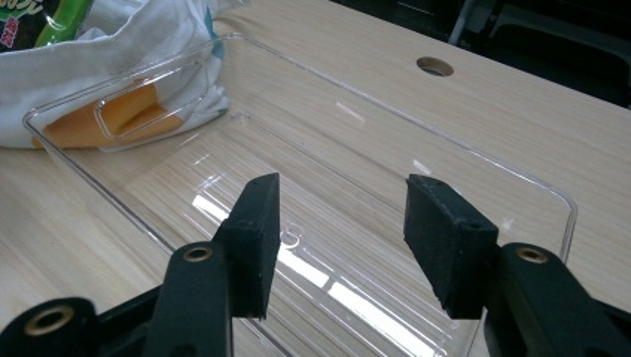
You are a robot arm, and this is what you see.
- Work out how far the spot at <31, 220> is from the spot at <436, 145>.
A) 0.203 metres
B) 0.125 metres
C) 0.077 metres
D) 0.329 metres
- D
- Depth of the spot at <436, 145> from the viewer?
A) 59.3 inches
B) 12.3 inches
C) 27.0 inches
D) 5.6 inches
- B
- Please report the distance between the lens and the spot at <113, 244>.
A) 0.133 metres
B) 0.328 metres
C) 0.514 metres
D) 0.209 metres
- D
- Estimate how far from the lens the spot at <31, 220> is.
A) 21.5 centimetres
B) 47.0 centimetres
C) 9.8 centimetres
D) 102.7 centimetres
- A
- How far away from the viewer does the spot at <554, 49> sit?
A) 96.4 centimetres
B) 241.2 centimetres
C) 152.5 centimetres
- A
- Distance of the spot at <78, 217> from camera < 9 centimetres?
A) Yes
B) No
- B
